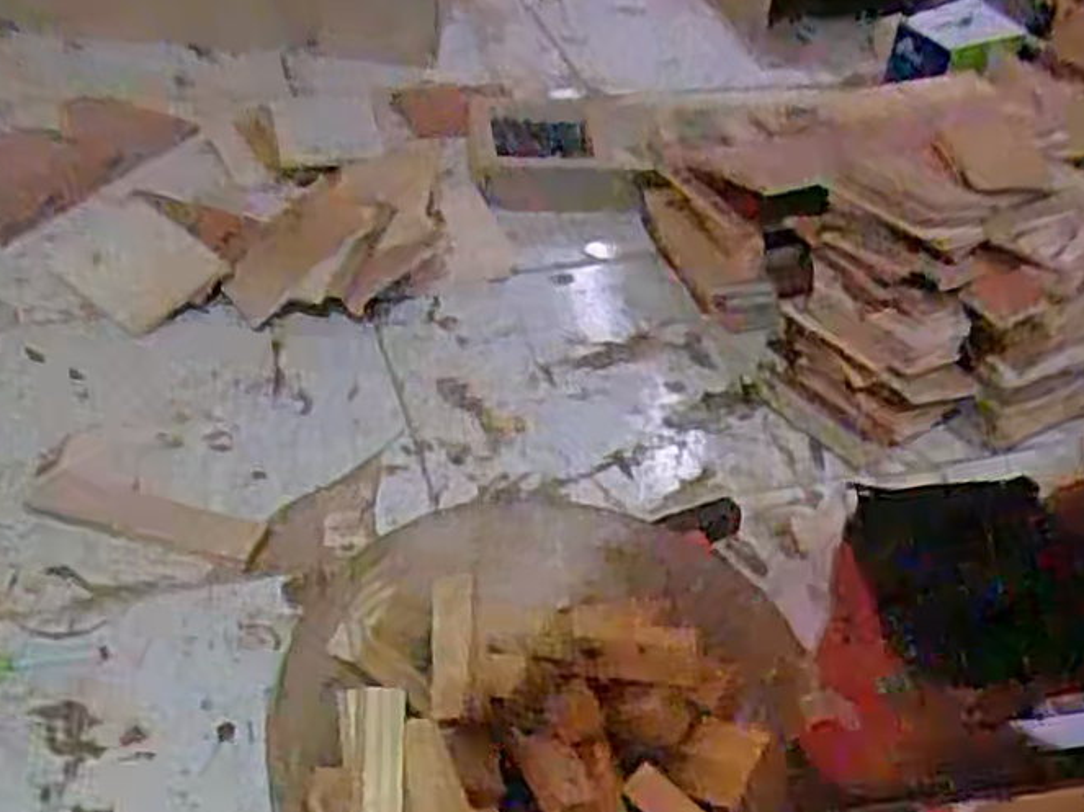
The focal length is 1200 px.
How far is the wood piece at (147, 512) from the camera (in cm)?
76.6
